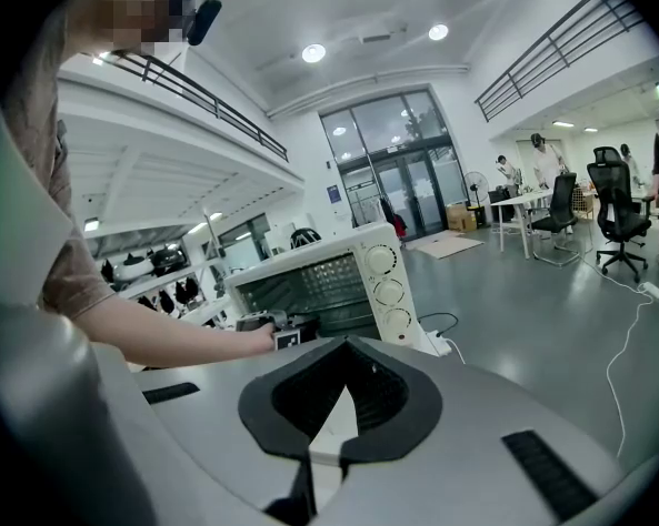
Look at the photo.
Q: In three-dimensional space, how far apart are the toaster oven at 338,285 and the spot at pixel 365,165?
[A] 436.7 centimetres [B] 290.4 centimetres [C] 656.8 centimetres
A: [A] 436.7 centimetres
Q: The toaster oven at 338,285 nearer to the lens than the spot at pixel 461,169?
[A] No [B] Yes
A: [B] Yes
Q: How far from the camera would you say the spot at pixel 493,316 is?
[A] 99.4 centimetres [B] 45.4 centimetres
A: [A] 99.4 centimetres
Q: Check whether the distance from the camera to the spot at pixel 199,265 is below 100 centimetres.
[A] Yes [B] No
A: [B] No
